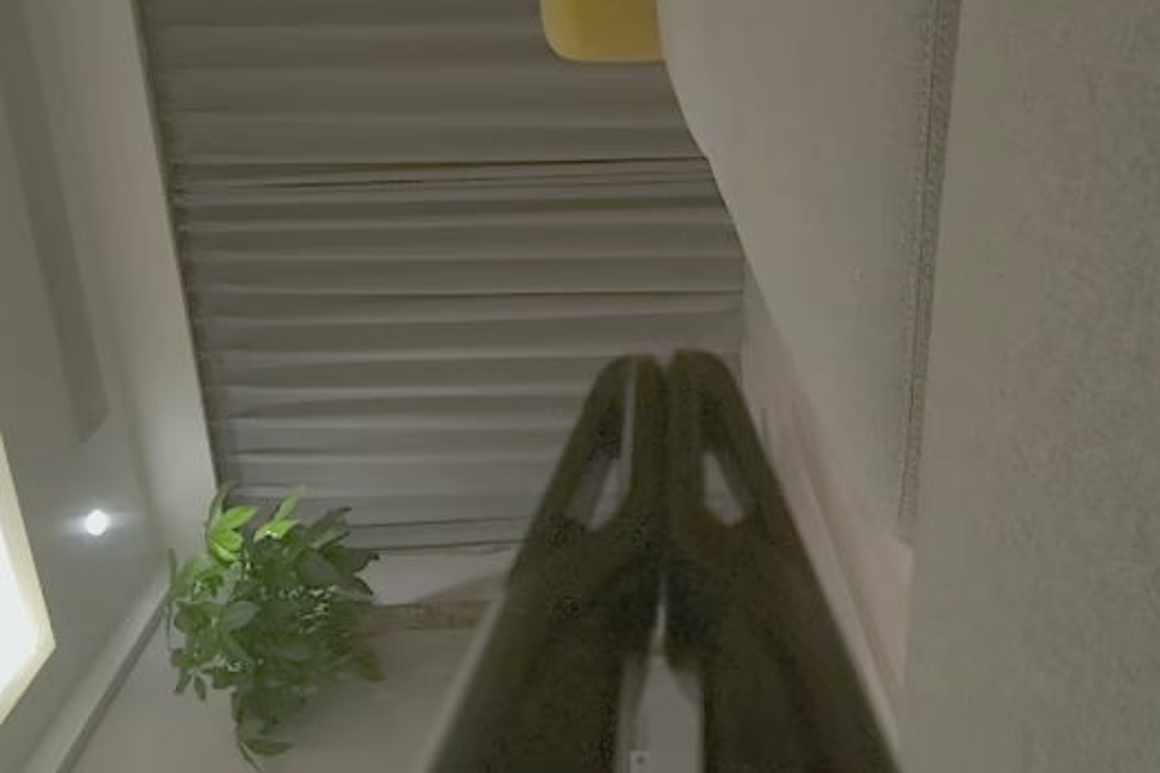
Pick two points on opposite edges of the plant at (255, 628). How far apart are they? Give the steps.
Physical size ~ 57.9 cm
Edges: (169, 633), (361, 622)
Size in the image = sqrt((361 - 169)**2 + (633 - 622)**2) = 192 px
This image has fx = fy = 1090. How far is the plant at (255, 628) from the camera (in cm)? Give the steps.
Depth = focal length * physical size / size in the image = 1090 * 57.9 / 192 = 328.7 cm
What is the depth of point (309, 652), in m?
3.355
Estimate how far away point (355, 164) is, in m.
3.682
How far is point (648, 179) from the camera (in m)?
3.736
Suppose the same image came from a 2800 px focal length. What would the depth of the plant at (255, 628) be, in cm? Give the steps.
Depth = focal length * physical size / size in the image = 2800 * 57.9 / 192 = 844.4 cm
